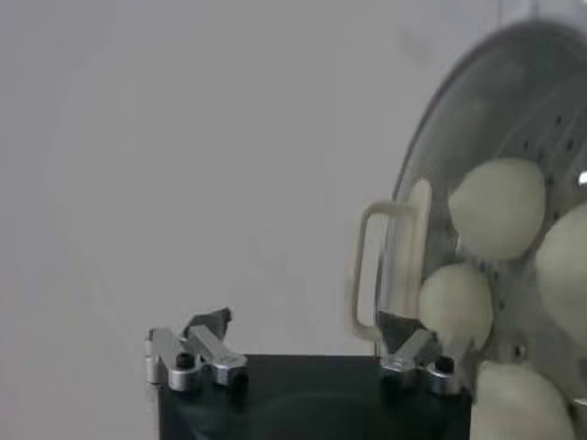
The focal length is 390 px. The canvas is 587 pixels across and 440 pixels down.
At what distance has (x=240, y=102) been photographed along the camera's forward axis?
612 mm

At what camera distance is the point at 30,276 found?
58.3 cm

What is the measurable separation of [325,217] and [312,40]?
28.4 cm

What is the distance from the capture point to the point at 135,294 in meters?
0.594

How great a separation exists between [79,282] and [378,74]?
0.567m

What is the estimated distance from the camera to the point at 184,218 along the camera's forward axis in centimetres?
61.1

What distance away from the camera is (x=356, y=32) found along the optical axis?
635 mm

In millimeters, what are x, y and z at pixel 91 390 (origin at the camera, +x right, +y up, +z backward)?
(-300, -252, -573)

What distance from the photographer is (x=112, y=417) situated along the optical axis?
568mm

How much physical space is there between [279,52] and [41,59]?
371 mm

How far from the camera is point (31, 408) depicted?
22.35 inches

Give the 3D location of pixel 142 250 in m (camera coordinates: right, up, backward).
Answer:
(-0.233, -0.047, -0.603)

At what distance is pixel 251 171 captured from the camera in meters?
0.620

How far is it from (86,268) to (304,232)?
338 mm

